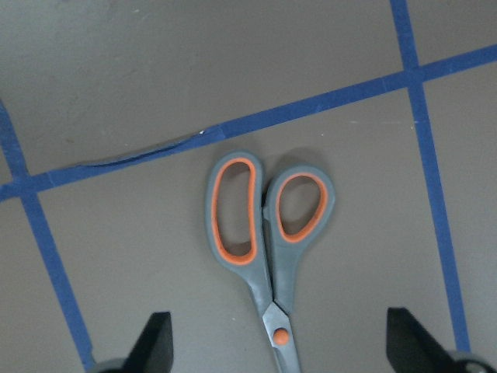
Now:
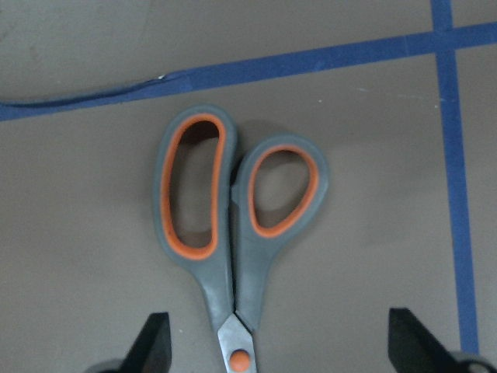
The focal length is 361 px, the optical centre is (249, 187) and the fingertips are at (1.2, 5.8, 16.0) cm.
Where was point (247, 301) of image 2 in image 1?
[282, 291]
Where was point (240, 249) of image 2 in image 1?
[273, 253]
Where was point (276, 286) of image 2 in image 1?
[303, 278]
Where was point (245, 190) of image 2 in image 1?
[274, 210]
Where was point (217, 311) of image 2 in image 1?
[260, 301]
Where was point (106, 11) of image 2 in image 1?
[155, 88]
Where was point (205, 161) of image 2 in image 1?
[241, 189]
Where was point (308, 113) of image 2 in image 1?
[314, 145]
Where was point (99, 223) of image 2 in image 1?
[166, 245]
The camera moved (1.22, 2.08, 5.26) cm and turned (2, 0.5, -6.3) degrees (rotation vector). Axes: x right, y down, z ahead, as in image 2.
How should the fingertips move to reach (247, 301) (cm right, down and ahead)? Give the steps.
Same point in image 1: (282, 291)
Lens distortion: small
Corrected for the turn = (282, 291) rotated by (-2, -0.5, 6.3) degrees = (267, 308)
Shift in x = 267 - 247 = 20 px
Pixels from centre = 267 - 249 = 18 px
Depth = (focal length · move right - pixels from centre · move ahead) / shift = (361 · 1.22 - 18 · 5.26) / 20 = (440.42 - 94.68) / 20 = 345.74 / 20 = 17.3 cm
Right of the camera = (x - centre x) · depth / focal length = (247 - 249) · 17.3 / 361 = -0.1 cm
Down from the camera = (y - centre y) · depth / focal length = (301 - 187) · 17.3 / 361 = 5.5 cm
Offset = (right, down, depth) - fingertips = (-0.1, 5.5, 17.3) - (1.2, 5.8, 16.0) = (-1.3, -0.3, 1.3) cm
Between the fingers? maybe
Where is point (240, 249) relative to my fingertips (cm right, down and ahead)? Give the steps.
Same point in image 1: (273, 253)
Lens distortion: small
Corrected for the turn = (273, 253) rotated by (-2, -0.5, 6.3) degrees = (262, 268)
Shift in x = 262 - 240 = 22 px
Pixels from centre = 262 - 249 = 13 px
Depth = (focal length · move right - pixels from centre · move ahead) / shift = (361 · 1.22 - 13 · 5.26) / 22 = (440.42 - 68.38) / 22 = 372.04 / 22 = 16.9 cm
Right of the camera = (x - centre x) · depth / focal length = (240 - 249) · 16.9 / 361 = -0.4 cm
Down from the camera = (y - centre y) · depth / focal length = (249 - 187) · 16.9 / 361 = 2.9 cm
Offset = (right, down, depth) - fingertips = (-0.4, 2.9, 16.9) - (1.2, 5.8, 16.0) = (-1.6, -2.9, 0.9) cm
Between the fingers? no
